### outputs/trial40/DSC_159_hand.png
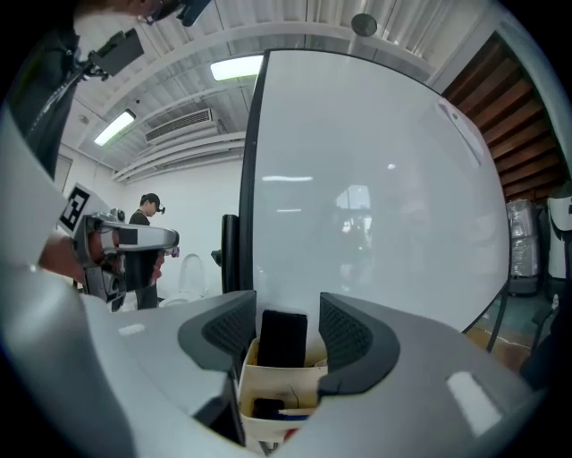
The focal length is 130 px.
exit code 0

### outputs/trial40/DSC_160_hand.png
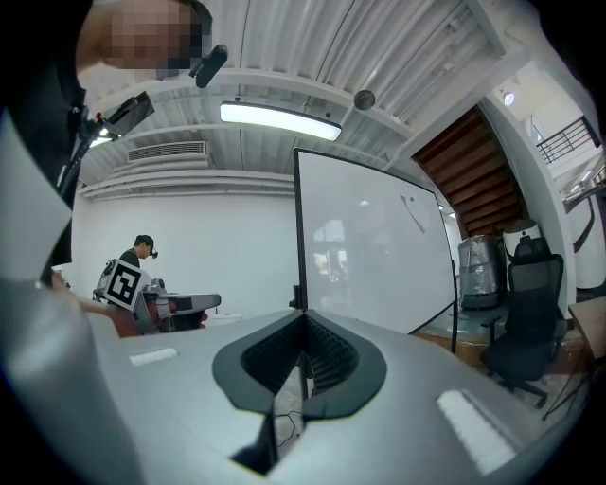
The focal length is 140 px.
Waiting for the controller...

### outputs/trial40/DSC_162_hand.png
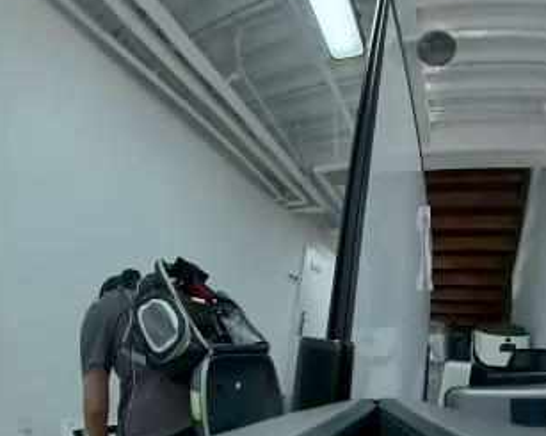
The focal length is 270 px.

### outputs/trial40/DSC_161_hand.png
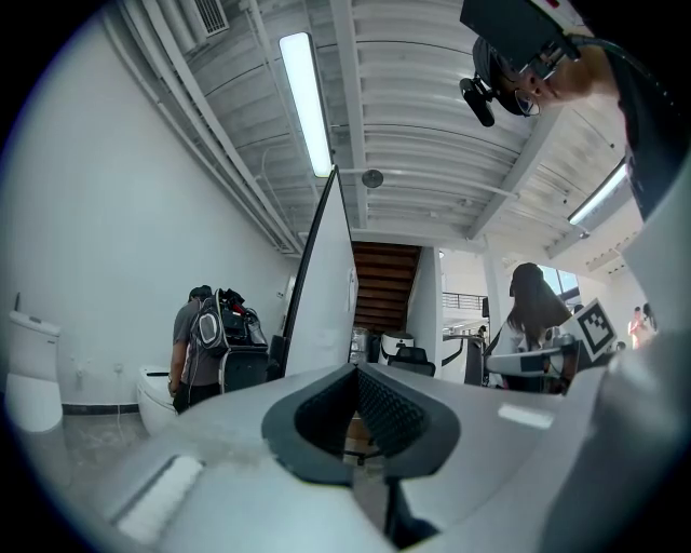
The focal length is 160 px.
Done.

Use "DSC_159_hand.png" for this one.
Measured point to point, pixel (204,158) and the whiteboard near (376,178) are 294.6 centimeters apart.
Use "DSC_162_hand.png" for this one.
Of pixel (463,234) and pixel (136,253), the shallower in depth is pixel (136,253).
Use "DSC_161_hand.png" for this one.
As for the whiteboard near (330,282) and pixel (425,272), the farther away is pixel (425,272).
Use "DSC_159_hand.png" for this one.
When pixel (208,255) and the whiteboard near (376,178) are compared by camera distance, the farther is pixel (208,255).
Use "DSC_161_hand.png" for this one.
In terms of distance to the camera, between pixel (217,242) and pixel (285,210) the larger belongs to pixel (285,210).
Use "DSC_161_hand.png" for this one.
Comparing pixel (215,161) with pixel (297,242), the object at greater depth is pixel (297,242).
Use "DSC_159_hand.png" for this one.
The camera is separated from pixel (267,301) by 16.2 centimeters.
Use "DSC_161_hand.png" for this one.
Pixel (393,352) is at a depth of 249.9 centimeters.
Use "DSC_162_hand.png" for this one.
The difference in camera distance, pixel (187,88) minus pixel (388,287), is 177.9 centimeters.
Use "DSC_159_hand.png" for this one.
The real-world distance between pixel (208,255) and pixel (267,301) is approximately 237.3 centimeters.
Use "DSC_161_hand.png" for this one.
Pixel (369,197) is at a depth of 203.4 centimeters.
